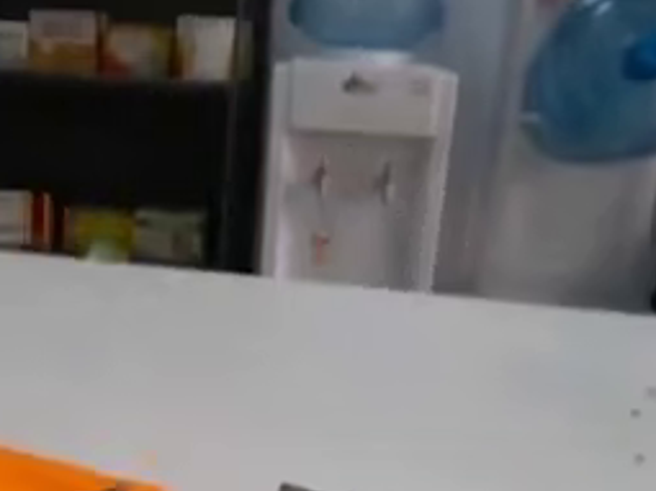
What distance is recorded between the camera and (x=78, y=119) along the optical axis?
5.844ft

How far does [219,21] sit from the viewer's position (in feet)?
5.071

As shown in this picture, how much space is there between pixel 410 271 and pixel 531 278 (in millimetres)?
458

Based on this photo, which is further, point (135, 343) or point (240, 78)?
point (240, 78)

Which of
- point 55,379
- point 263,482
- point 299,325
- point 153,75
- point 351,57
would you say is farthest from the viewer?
point 153,75

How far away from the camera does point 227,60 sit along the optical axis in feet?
5.027

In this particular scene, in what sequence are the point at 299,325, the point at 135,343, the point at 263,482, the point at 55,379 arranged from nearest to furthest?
the point at 263,482, the point at 55,379, the point at 135,343, the point at 299,325

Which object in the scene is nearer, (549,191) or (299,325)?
(299,325)

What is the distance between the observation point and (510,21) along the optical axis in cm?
164.9

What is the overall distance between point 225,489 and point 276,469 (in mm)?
27

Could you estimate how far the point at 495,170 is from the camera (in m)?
1.808

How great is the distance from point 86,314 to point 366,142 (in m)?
1.010

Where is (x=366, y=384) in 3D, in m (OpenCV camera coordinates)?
(0.017, 0.068, 0.423)

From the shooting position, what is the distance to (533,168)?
1819mm

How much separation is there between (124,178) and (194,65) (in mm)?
369

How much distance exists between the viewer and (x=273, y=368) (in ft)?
1.404

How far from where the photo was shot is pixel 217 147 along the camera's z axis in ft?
5.826

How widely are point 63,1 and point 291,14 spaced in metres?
0.549

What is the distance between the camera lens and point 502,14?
1721 mm

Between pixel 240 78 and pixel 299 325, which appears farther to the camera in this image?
pixel 240 78

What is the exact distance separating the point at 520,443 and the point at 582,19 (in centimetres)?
117.9

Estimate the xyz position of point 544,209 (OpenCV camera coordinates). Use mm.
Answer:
(422, -68, 1837)

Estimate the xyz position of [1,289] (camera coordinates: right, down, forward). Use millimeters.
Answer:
(-200, 26, 498)
